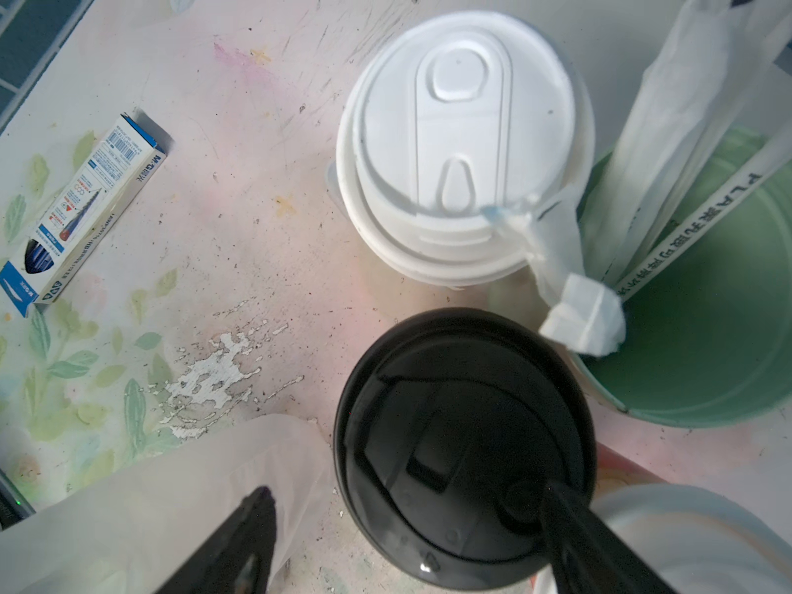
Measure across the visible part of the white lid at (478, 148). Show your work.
Actual span: about 7.6 cm
Opposite edges: (354, 89), (558, 187)
Span in pixels = sqrt((558 - 354)^2 + (187 - 89)^2) = 226 px
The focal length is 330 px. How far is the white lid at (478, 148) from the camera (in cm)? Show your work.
Distance from the camera = focal length * actual span / span in pixels = 330 * 7.6 / 226 = 11.1 cm
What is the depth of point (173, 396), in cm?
31.2
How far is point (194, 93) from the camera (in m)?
0.322
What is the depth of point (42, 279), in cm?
31.4
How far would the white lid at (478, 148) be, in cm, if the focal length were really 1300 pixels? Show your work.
Distance from the camera = focal length * actual span / span in pixels = 1300 * 7.6 / 226 = 43.7 cm
